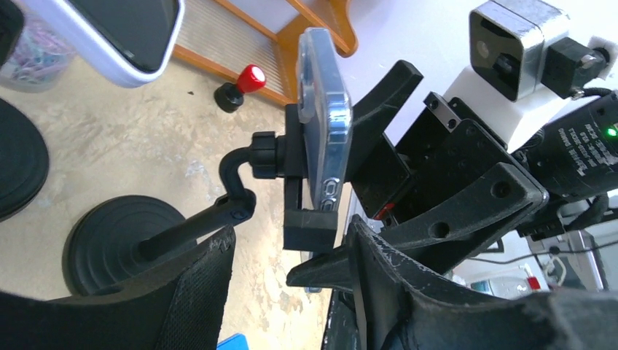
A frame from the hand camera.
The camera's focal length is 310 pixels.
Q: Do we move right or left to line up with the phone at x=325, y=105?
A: Right.
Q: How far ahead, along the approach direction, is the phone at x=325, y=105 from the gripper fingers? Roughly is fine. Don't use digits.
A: Fourteen millimetres.
